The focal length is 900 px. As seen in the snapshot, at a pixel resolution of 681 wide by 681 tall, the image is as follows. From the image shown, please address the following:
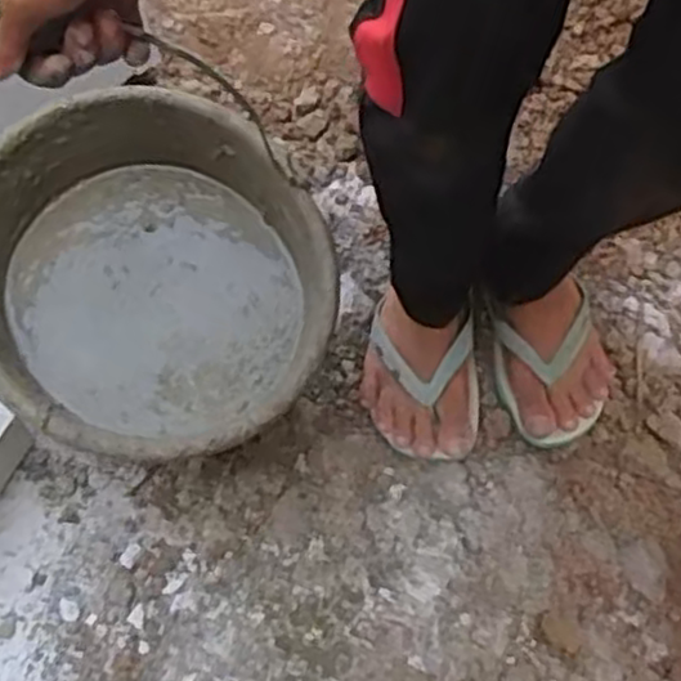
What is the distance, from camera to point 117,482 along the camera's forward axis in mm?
802

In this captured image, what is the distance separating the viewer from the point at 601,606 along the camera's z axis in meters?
0.783

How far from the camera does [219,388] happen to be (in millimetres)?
672

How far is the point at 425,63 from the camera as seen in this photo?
0.475m

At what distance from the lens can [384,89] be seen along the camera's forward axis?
0.515 m

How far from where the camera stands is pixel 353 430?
820 millimetres

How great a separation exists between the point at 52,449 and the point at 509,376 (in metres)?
0.419

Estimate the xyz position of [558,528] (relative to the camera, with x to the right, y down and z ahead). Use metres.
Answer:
(0.194, 0.167, 0.812)

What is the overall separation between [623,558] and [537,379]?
17.2 cm

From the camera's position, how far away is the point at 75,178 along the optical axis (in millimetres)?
751

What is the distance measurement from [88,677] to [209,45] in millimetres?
675

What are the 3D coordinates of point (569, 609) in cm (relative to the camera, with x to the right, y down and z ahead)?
(19.7, 23.0, 78.3)

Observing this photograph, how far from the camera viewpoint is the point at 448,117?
0.489 meters

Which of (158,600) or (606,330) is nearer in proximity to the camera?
(158,600)

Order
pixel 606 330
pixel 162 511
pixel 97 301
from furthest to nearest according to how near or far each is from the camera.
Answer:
1. pixel 606 330
2. pixel 162 511
3. pixel 97 301

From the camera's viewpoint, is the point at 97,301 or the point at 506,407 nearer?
the point at 97,301

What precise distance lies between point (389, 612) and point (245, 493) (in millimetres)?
159

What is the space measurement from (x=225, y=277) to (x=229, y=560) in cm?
24.6

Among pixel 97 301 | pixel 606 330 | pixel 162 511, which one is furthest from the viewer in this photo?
pixel 606 330

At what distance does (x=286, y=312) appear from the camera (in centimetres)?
69.7

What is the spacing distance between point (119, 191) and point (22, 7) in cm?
29.3

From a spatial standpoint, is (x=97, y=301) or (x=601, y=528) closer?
(x=97, y=301)

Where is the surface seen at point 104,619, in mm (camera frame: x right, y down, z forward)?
(-195, 231, 754)
